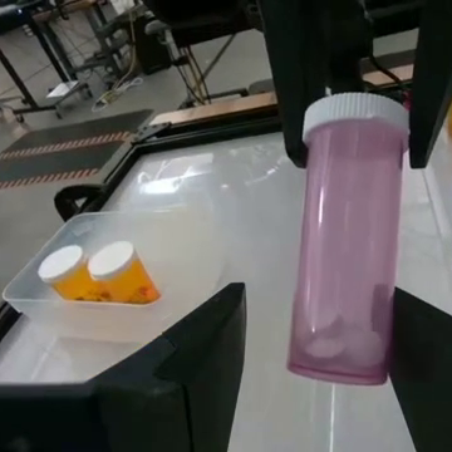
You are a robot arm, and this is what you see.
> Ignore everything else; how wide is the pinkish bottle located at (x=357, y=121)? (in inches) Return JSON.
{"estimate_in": 0.9}
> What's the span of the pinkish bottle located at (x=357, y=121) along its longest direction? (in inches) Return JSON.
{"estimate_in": 2.7}
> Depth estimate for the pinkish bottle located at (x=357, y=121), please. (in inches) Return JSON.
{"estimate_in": 3.8}
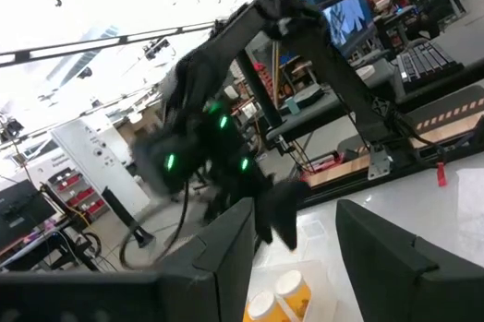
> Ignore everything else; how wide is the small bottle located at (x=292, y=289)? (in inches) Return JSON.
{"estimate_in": 1.5}
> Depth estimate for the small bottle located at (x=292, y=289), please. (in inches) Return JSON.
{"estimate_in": 16.7}
